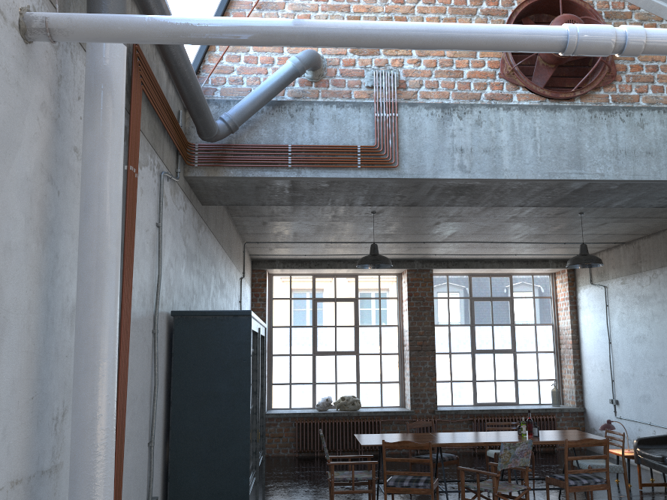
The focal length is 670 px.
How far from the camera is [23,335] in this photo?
90.0 inches

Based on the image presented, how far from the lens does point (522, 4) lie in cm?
592

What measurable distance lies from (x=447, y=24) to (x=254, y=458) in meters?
4.34

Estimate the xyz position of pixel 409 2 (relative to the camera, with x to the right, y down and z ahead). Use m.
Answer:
(0.68, -2.21, 5.91)

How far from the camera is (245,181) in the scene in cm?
563

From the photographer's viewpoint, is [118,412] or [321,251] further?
[321,251]

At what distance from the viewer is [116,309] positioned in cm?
240

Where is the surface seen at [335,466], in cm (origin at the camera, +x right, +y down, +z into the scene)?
(4, 385, 1189)

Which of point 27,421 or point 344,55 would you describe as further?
point 344,55

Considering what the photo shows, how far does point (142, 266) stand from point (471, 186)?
306 cm

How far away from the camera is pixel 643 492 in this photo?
9375mm

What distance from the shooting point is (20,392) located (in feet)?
7.44

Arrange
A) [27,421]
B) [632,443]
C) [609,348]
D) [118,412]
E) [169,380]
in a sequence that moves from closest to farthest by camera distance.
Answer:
1. [27,421]
2. [118,412]
3. [169,380]
4. [632,443]
5. [609,348]

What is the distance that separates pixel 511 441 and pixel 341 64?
5.06 meters

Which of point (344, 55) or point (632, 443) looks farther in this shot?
point (632, 443)

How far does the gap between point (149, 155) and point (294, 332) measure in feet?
34.2

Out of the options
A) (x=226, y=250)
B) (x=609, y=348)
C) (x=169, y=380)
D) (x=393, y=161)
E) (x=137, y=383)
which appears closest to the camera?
(x=137, y=383)

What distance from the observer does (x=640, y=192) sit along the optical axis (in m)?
6.11

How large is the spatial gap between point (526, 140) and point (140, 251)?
11.2 feet

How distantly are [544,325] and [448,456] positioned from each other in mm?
6151

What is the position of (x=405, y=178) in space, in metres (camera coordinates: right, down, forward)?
(0.61, -0.60, 5.56)

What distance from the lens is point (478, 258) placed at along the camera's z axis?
13792mm

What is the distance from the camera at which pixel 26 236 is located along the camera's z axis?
2.31 m
